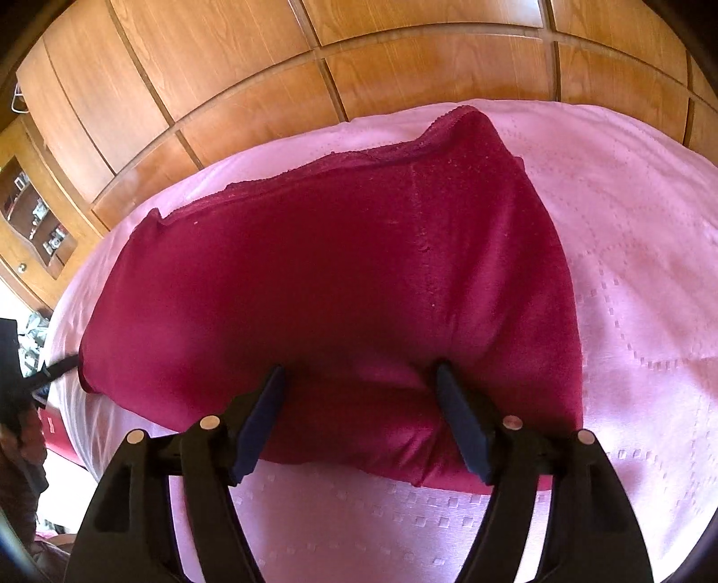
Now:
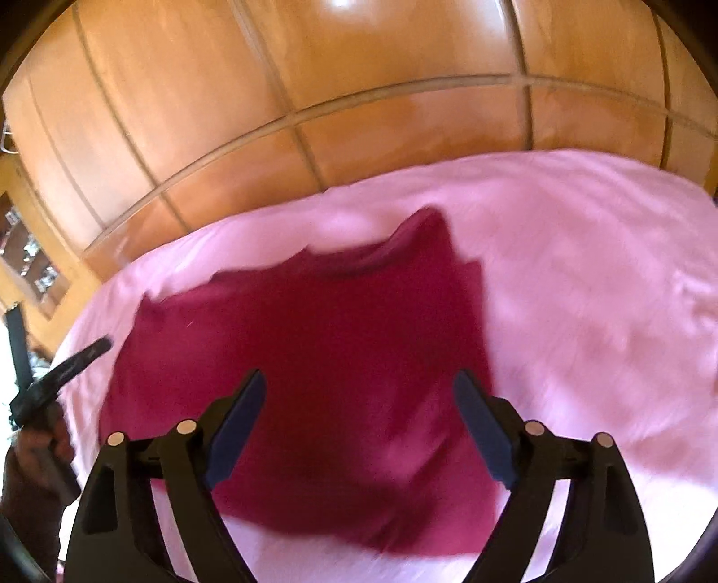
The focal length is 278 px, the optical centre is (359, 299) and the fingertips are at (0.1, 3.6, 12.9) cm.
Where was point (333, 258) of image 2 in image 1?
[359, 154]
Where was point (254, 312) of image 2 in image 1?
[267, 213]
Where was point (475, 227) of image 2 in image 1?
[509, 145]
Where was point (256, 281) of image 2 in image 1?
[273, 184]
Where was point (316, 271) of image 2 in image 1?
[340, 166]
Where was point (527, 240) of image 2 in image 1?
[562, 161]
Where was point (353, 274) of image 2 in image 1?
[383, 167]
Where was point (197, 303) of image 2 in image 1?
[206, 211]
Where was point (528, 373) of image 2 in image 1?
[584, 265]
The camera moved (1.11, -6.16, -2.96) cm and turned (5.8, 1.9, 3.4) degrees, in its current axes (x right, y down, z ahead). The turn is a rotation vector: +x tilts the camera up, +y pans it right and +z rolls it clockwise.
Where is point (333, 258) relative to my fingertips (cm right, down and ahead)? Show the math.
In image 1: (359, 154)
Lens distortion: too large to triangulate
Estimated depth: about 25.3 cm
Right of the camera = (x - centre x) * depth / focal length = (333 - 359) * 25.3 / 278 = -2.4 cm
Down from the camera = (y - centre y) * depth / focal length = (258 - 299) * 25.3 / 278 = -3.7 cm
Offset = (right, down, depth) - fingertips = (-2.4, -3.7, 25.3) - (0.1, 3.6, 12.9) = (-2.5, -7.3, 12.4) cm
Between the fingers? no
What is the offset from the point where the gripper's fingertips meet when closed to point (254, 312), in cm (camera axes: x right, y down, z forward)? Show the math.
In image 1: (267, 213)
Lens distortion: too large to triangulate
Estimated depth: about 23.2 cm
Right of the camera: about -9.3 cm
Down from the camera: about 1.2 cm
Offset = (right, down, depth) - fingertips = (-9.3, 1.2, 23.2) - (0.1, 3.6, 12.9) = (-9.4, -2.4, 10.3) cm
Between the fingers? no
